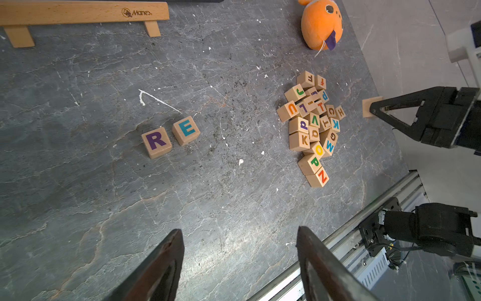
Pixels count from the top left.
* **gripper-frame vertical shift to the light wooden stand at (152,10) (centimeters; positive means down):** -13.8
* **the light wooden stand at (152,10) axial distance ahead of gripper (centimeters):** 22.9
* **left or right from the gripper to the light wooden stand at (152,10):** left
